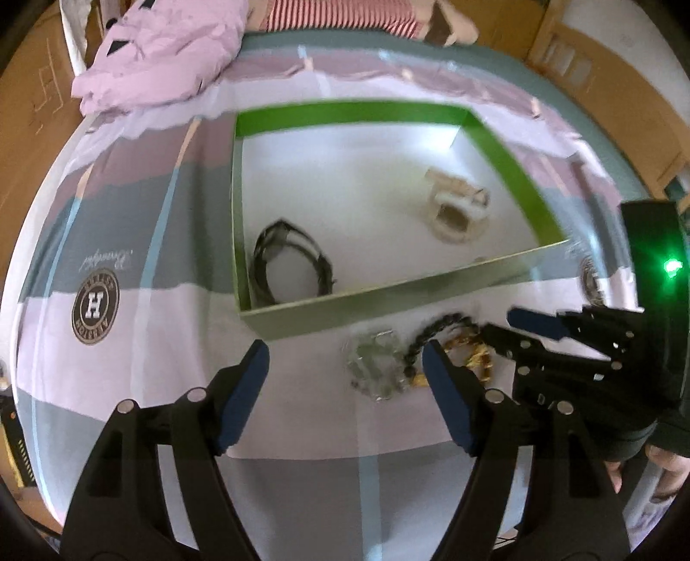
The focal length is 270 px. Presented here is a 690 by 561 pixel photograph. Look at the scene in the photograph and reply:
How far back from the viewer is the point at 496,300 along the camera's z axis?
23.2 centimetres

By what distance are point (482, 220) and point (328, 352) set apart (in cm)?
19.2

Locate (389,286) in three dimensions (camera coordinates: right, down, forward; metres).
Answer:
(0.025, 0.007, 0.149)

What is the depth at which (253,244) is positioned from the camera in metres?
0.232

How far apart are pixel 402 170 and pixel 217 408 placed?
0.298 meters

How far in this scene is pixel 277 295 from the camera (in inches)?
8.42

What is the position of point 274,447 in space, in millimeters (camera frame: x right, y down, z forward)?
(-52, 129, 162)

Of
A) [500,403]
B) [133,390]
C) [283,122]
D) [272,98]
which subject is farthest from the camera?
[272,98]

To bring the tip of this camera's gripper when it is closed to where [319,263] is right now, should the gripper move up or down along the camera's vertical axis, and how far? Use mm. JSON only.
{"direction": "up", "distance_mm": 43}

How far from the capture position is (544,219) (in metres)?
0.208

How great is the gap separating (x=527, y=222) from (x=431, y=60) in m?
0.598

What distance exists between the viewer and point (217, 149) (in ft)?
0.934

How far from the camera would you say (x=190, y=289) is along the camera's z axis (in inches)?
7.93

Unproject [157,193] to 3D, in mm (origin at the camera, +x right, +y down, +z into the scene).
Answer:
(-225, -97, 249)

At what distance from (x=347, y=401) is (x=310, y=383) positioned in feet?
0.103

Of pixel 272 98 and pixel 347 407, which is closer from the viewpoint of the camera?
pixel 347 407

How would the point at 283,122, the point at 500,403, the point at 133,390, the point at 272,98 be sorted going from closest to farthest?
1. the point at 500,403
2. the point at 133,390
3. the point at 283,122
4. the point at 272,98

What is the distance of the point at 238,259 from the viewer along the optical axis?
15.6cm

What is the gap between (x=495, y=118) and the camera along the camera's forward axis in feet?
1.342

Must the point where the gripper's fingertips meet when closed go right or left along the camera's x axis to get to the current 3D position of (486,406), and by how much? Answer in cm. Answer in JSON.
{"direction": "right", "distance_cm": 4.5}

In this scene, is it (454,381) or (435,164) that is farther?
(435,164)

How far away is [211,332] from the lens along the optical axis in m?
0.193

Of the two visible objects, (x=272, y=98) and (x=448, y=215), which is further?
(x=272, y=98)

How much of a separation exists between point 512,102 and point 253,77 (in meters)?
0.620

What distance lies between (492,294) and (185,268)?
0.294m

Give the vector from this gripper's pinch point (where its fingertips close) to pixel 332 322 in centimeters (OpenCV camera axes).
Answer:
(-0.9, 0.0, 5.8)

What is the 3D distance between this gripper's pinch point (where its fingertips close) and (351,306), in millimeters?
37
